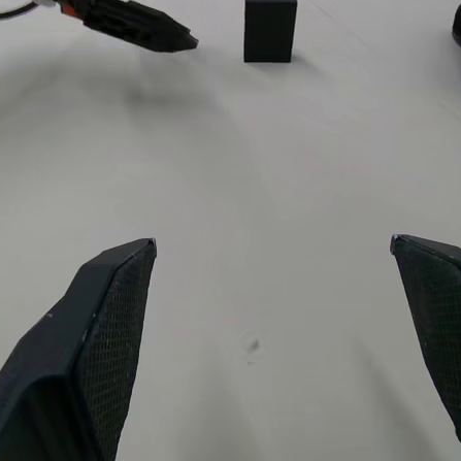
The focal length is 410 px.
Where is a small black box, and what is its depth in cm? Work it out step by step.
Position in the image: (270, 11)
Opposite edges: (245, 27), (294, 27)
Size in pixels = 294 - 245 = 49 px
Physical size ≈ 4.0 cm
Distance from the camera = focal length * physical size / size in pixels = 410 * 4.0 / 49 = 33.5 cm
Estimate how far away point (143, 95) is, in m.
0.322
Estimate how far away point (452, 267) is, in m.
0.076
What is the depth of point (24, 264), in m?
0.218
